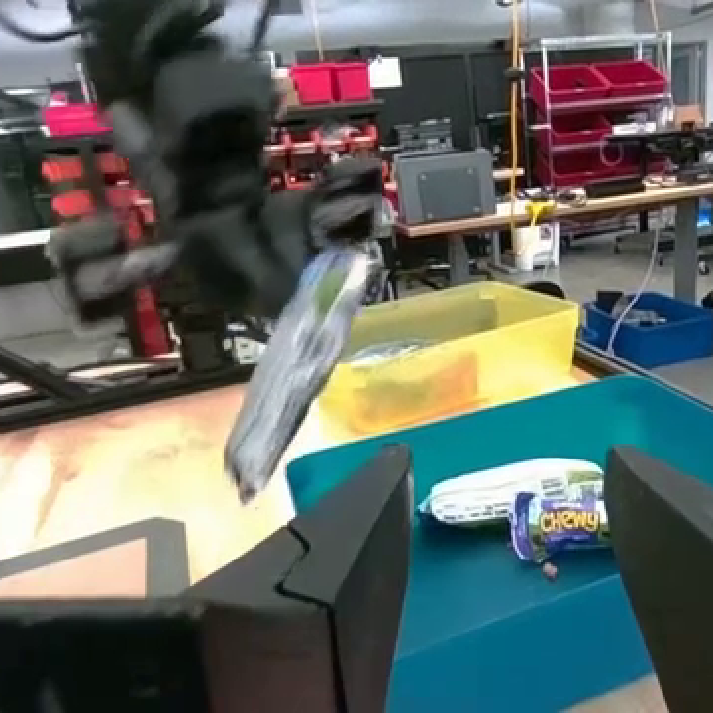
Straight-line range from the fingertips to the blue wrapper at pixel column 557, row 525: 0.287 m.
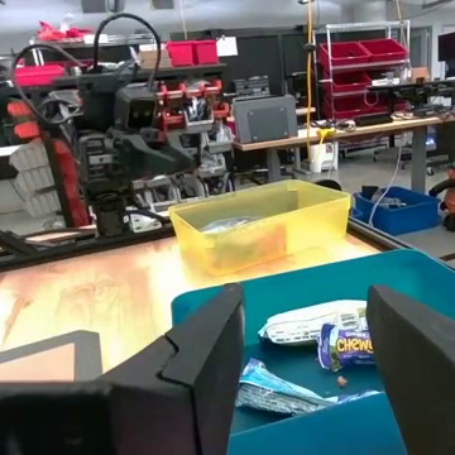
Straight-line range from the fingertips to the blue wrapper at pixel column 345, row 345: 0.276 m.
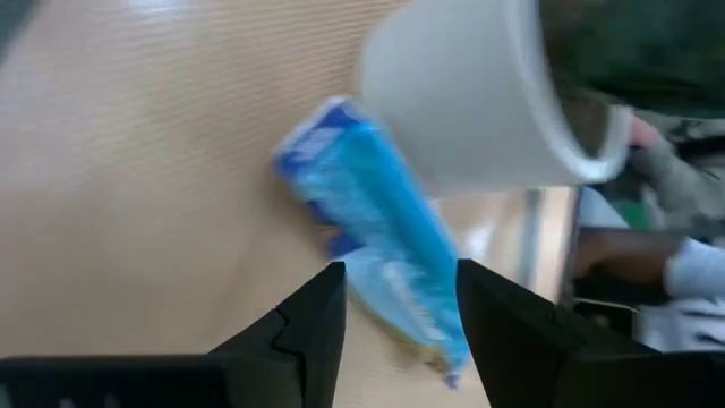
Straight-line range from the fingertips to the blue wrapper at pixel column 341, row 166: 0.038 m.
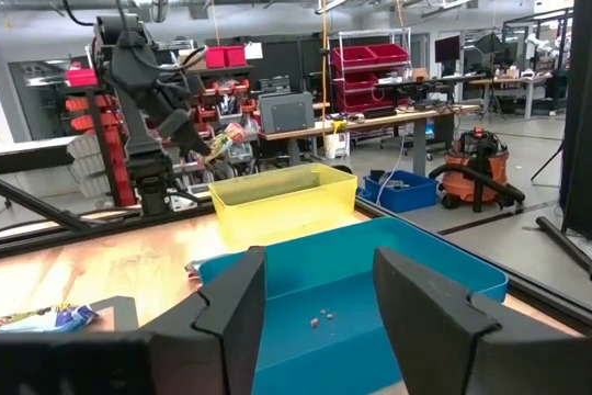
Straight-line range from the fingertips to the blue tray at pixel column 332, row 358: 0.188 m.
